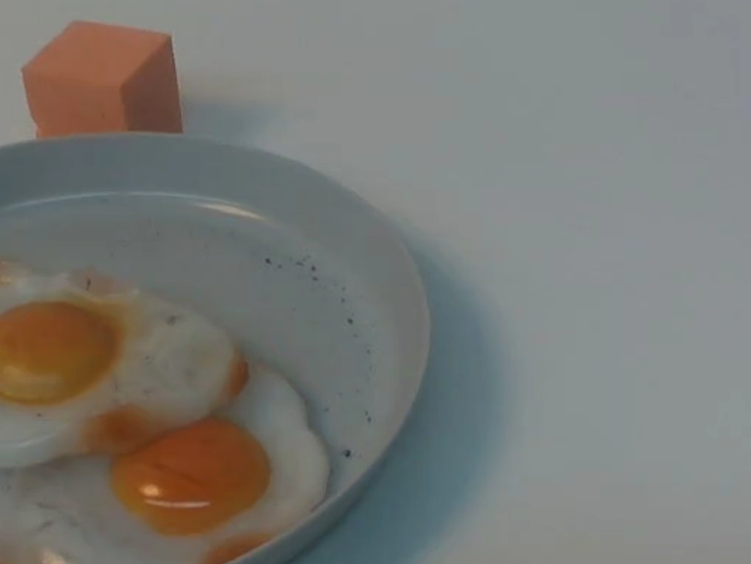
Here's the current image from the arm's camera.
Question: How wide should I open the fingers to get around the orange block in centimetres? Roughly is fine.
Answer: 5 cm.

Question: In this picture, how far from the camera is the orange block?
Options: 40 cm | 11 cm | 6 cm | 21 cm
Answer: 40 cm

